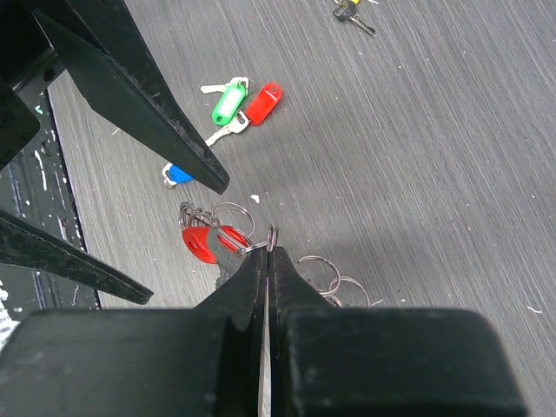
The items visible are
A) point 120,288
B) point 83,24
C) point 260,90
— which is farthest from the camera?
point 260,90

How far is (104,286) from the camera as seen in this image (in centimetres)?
11.8

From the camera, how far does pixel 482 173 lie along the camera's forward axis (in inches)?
12.59

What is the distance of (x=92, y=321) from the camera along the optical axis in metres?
0.03

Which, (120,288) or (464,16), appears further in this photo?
(464,16)

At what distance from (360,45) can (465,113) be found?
0.12m

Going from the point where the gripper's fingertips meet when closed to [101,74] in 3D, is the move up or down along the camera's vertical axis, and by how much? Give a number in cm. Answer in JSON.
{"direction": "up", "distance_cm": 6.5}

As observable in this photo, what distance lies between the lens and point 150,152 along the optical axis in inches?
14.52

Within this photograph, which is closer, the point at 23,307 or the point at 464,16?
the point at 464,16

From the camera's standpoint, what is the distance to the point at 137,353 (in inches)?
1.27

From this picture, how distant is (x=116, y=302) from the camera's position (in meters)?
0.35

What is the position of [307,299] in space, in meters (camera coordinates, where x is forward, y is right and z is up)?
(0.087, 0.009, -0.022)

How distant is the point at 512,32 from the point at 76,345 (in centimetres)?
43.7

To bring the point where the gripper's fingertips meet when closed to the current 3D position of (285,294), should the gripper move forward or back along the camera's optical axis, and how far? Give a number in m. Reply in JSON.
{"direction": "back", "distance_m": 0.059}

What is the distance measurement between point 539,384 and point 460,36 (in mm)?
331

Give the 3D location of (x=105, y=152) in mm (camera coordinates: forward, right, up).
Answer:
(376, -186, 66)

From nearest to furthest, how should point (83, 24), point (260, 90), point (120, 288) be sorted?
point (83, 24) → point (120, 288) → point (260, 90)

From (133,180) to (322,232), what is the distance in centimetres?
20.9

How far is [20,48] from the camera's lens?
5.11 inches

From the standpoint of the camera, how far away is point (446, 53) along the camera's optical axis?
33.9 cm

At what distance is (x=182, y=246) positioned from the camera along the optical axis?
35.1 cm

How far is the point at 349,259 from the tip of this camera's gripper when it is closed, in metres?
0.20

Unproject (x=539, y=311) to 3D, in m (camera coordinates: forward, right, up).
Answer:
(0.299, 0.235, -0.088)

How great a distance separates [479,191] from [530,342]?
0.458 feet

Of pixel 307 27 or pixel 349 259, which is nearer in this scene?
pixel 349 259

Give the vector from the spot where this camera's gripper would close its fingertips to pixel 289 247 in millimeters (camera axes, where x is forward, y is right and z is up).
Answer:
(186, 18, -16)

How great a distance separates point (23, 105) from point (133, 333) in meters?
0.14
